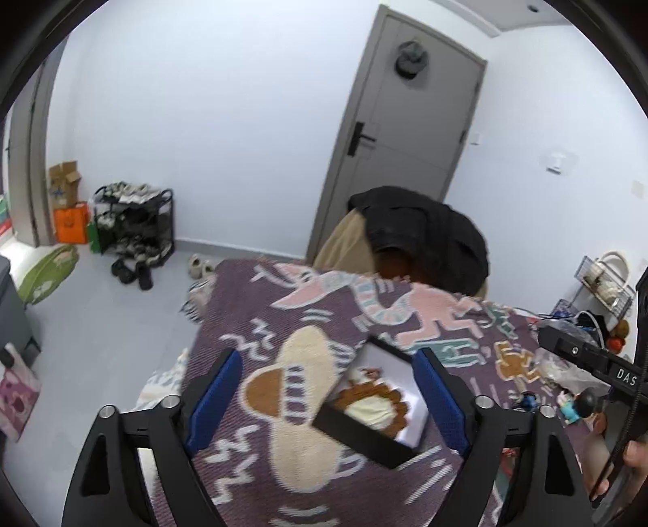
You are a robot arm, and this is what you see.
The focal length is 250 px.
Q: How far does the camera sit from the surface at column 364, row 85? Tell me briefly.
A: Roughly 1.171 meters.
Q: Measure the straight-line distance from the surface at column 416, row 110 to the surface at column 364, row 85. Tell me briefly.
A: My estimate is 0.379 meters.
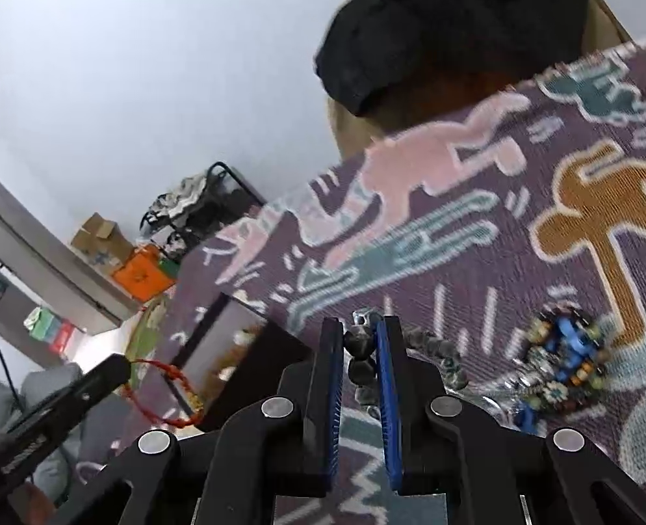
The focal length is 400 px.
Q: How far does the camera sit from the surface at column 78, row 0? Tell me briefly.
A: Roughly 1.343 meters.
Q: Measure the straight-line distance from the surface at column 52, row 231 to the surface at column 151, row 96. Tell me briefly.
A: My estimate is 1.428 meters.
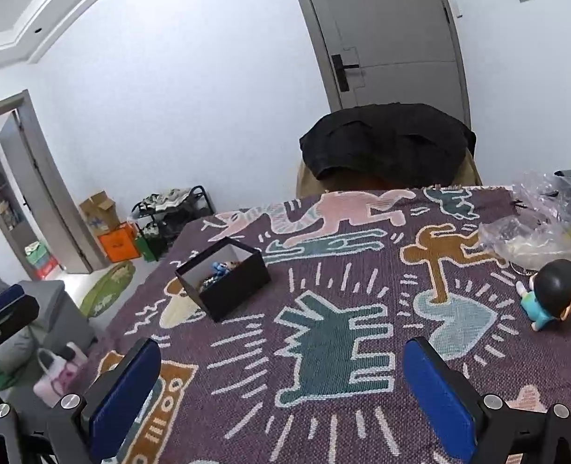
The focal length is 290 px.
Q: How far does the camera sit from the surface at column 176, row 224? Tell me briefly.
A: Roughly 2.086 meters.
Q: Measure the straight-line distance from the surface at column 194, row 370 to the surface at column 108, row 58. Tell me briefly.
A: My estimate is 2.373 meters.
